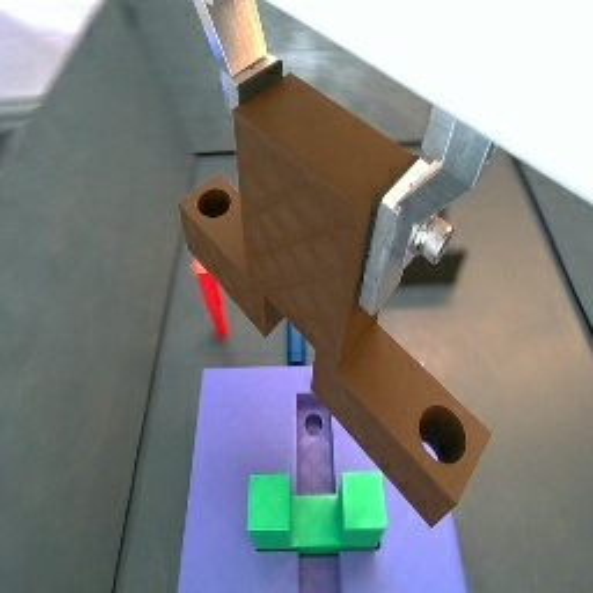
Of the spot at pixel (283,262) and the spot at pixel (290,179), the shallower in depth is the spot at pixel (290,179).
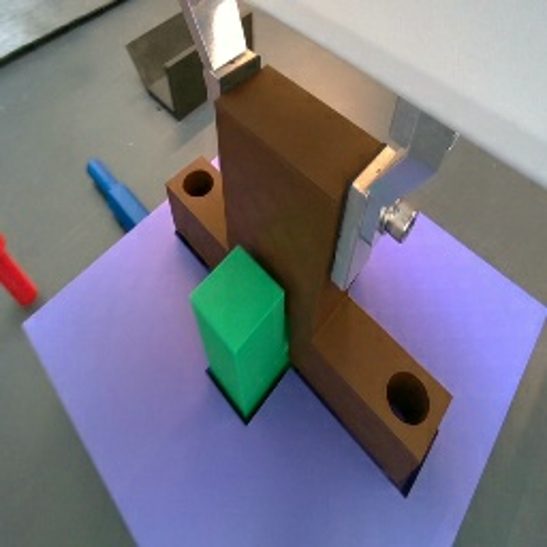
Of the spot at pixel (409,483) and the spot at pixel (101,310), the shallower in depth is the spot at pixel (409,483).
